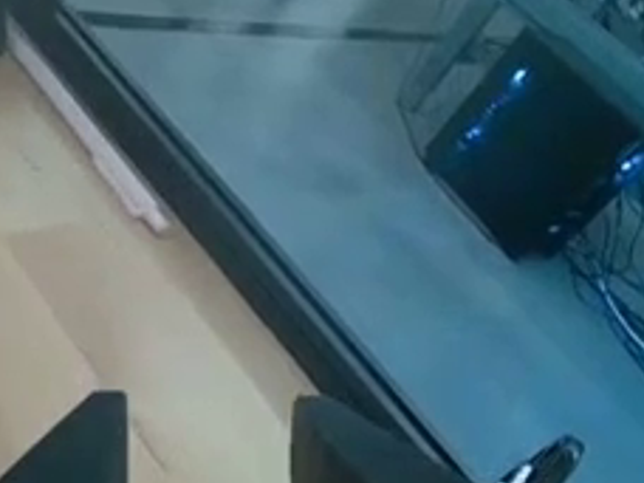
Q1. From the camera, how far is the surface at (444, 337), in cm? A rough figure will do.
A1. The range from the camera to the surface at (444, 337) is 239 cm.

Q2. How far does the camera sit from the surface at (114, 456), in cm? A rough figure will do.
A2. Seen from the camera, the surface at (114, 456) lies at a depth of 9 cm.

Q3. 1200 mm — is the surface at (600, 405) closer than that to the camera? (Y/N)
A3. N.

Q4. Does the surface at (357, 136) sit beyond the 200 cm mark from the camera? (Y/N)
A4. Y.

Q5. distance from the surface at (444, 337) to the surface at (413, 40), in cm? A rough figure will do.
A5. The distance of the surface at (444, 337) from the surface at (413, 40) is about 158 cm.

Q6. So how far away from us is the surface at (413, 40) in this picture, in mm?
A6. The distance from the camera to the surface at (413, 40) is 3625 mm.

